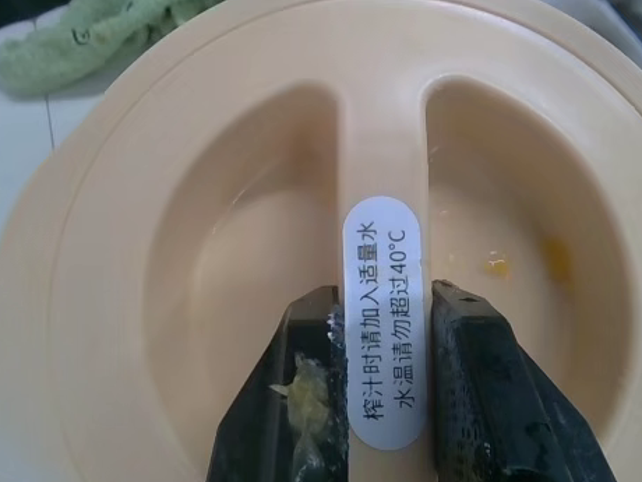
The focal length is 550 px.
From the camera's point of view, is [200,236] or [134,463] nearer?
[134,463]

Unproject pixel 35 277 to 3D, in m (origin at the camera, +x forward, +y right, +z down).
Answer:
(0.113, -0.059, 0.008)

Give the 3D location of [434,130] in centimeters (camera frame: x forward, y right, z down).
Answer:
(12.6, 2.6, -2.5)

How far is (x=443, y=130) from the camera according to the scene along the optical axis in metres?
0.13

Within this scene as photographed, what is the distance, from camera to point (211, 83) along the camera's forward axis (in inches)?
4.80

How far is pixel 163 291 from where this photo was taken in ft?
0.38

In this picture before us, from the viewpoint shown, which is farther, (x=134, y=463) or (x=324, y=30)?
(x=324, y=30)

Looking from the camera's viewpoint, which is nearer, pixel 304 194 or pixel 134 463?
pixel 134 463

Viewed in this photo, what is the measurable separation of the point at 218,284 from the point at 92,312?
0.03 meters

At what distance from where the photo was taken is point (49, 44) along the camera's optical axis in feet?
1.46

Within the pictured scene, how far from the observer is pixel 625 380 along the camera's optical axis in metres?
0.10

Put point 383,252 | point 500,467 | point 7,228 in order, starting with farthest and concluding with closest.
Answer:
point 7,228, point 383,252, point 500,467

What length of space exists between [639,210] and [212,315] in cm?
9.3

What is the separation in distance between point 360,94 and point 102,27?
387 millimetres

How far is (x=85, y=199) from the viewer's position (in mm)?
116

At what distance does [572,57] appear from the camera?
0.401 ft

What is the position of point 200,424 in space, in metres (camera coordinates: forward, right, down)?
(0.107, -0.024, 0.036)

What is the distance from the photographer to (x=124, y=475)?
0.10m

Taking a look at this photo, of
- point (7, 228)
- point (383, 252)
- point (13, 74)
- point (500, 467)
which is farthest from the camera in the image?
point (13, 74)

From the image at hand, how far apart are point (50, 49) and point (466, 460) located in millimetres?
478

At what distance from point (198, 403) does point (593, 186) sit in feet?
0.30

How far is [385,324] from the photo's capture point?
0.298 feet

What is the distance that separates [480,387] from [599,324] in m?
0.06
